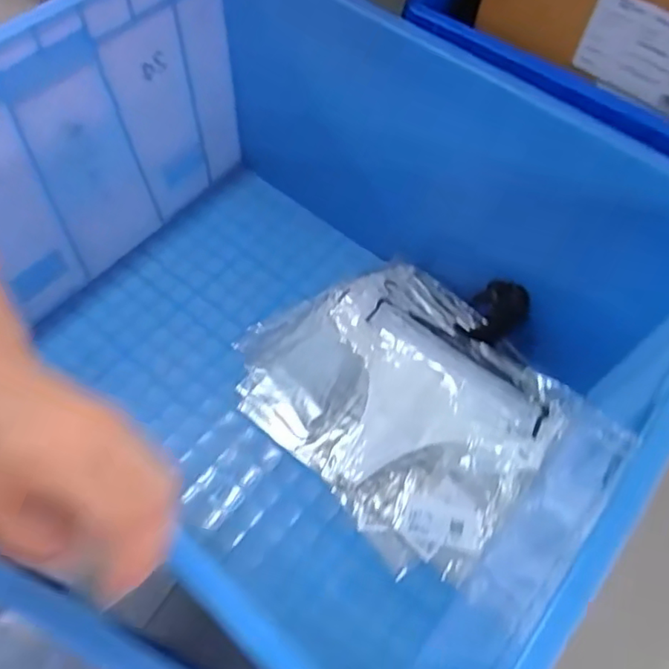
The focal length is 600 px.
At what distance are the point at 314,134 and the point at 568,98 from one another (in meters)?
0.407

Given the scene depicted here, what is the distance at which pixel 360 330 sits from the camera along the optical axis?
0.860 metres

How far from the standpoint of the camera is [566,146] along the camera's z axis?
62.1 cm

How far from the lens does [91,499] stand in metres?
0.260

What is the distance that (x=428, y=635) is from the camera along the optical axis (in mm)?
663

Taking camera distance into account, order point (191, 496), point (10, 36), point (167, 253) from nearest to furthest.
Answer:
1. point (10, 36)
2. point (191, 496)
3. point (167, 253)

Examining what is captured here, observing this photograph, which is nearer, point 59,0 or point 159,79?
point 59,0

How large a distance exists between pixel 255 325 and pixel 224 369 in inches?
3.21

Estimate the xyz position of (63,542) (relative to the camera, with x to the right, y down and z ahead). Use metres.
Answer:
(-0.119, 0.091, 0.261)

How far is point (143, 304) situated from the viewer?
89.2 cm

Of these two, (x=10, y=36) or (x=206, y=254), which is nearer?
(x=10, y=36)

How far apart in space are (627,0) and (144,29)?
517 mm

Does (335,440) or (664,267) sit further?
(335,440)

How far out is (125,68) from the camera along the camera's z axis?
721mm

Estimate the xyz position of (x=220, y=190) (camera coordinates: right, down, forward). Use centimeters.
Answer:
(-18.9, -23.9, 98.8)

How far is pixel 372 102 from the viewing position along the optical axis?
0.773 meters

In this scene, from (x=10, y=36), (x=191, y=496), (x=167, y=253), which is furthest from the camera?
(x=167, y=253)

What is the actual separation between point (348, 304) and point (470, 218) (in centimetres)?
21.4

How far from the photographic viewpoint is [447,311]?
2.733 feet

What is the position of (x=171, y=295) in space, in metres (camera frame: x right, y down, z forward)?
(-0.247, -0.059, 0.900)

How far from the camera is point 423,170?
824mm

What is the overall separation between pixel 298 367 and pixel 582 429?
378 mm

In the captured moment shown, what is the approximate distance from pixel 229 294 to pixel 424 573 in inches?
18.99
